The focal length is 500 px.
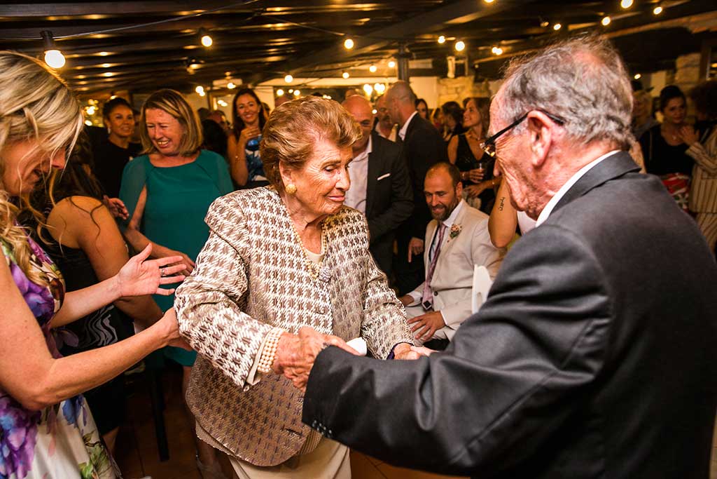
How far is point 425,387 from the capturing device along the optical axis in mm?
847

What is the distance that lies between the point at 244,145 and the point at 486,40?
636 cm

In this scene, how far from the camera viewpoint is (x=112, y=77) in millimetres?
8391

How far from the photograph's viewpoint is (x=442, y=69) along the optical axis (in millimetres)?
12039

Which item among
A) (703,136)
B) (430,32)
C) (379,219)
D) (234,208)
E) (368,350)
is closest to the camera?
(234,208)

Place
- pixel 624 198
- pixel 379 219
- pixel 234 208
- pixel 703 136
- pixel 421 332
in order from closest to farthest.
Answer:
1. pixel 624 198
2. pixel 234 208
3. pixel 421 332
4. pixel 379 219
5. pixel 703 136

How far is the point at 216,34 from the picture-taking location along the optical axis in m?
5.81

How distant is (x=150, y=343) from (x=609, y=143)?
3.98ft

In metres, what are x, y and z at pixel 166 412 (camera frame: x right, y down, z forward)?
(-1.32, 1.19, 3.43)

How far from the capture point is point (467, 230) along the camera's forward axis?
9.72ft

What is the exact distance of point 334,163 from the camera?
1580 millimetres

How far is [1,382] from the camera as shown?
114 cm

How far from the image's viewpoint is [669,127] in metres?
4.57

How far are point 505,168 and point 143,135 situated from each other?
7.84 feet

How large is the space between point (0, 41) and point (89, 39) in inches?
43.4

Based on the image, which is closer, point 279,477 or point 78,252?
point 279,477

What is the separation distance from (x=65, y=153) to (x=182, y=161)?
1.52 meters

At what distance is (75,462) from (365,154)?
2.70 m

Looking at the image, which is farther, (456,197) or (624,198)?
(456,197)

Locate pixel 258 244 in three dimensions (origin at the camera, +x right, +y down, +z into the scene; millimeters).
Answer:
(-301, 15, 1485)

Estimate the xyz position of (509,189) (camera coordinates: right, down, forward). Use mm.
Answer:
(342, -114, 1125)

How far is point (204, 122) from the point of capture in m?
5.36
